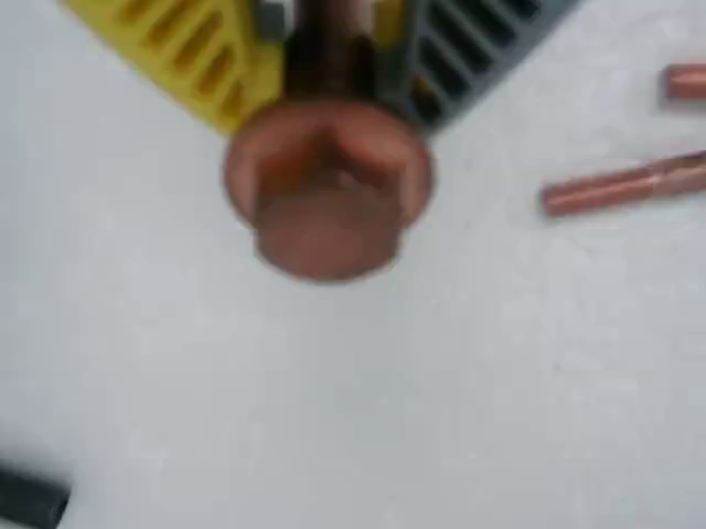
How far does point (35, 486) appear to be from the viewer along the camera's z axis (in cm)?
23.0

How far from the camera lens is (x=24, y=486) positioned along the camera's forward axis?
23.0 cm

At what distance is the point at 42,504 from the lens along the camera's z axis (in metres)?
0.225

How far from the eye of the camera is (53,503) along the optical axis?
0.741 ft

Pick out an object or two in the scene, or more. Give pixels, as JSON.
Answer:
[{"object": "copper bolt", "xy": [328, 198]}]

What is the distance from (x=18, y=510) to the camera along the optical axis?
22.3cm
